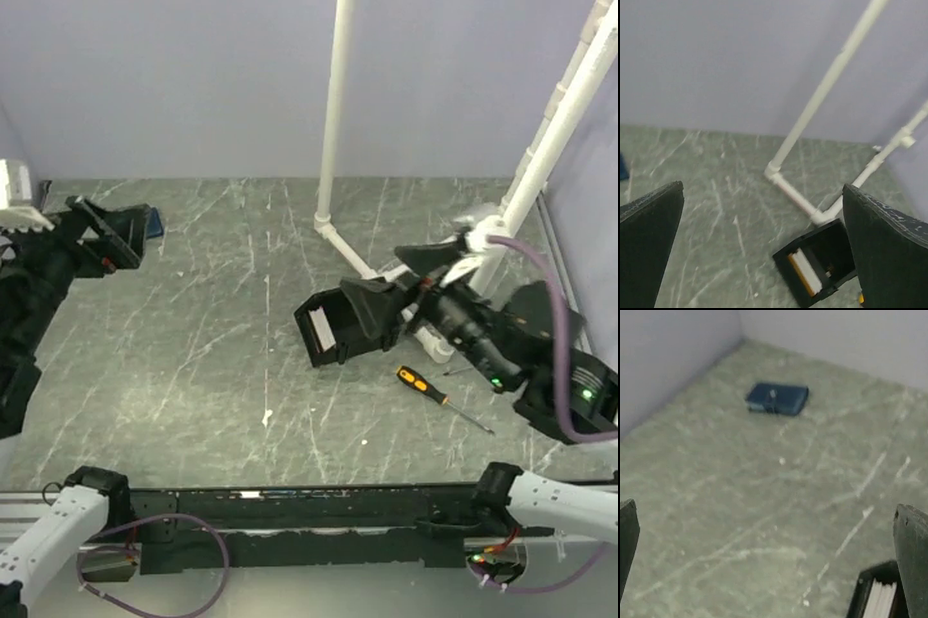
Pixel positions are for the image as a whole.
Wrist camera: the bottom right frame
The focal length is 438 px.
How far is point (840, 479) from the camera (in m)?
0.693
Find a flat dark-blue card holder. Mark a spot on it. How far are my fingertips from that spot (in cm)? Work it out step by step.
Where the fingertips would meet: pixel (762, 513), depth ≈ 14.9 cm
Flat dark-blue card holder: pixel (777, 399), depth ≈ 82.6 cm
Ahead = object depth - fingertip depth = 82.6 - 14.9 = 67.7 cm
Right of the fingertips ≈ 0.1 cm
Down from the fingertips ≈ -13.0 cm
Total distance = √(ahead² + right² + down²) = √(67.7² + 0.1² + (-13.0)²) = 68.9 cm
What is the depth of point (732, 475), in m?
0.742
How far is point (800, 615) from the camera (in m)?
0.553
